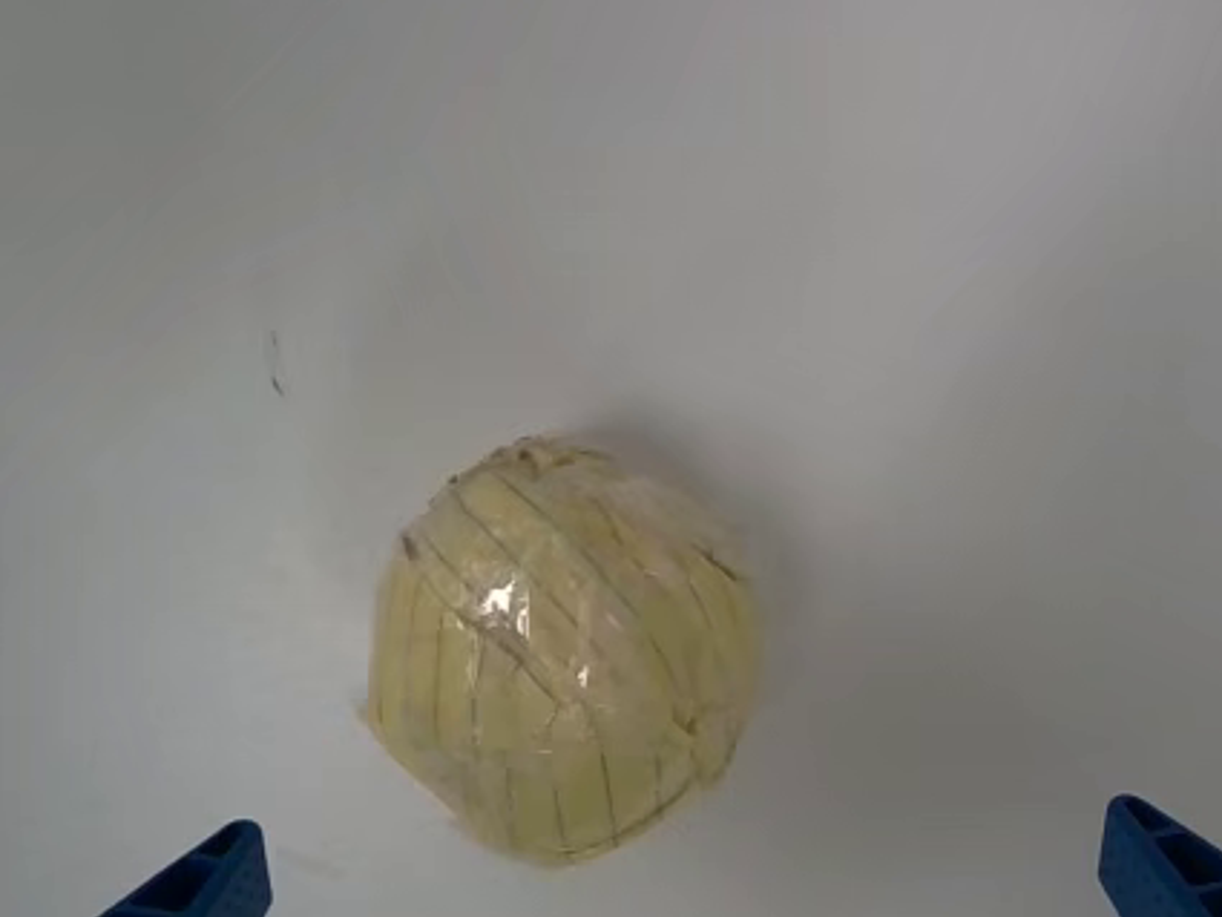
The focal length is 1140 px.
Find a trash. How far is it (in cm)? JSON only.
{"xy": [564, 651], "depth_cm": 16.6}
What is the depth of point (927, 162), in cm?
22.5
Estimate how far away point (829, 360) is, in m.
0.225
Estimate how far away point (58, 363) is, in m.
0.224
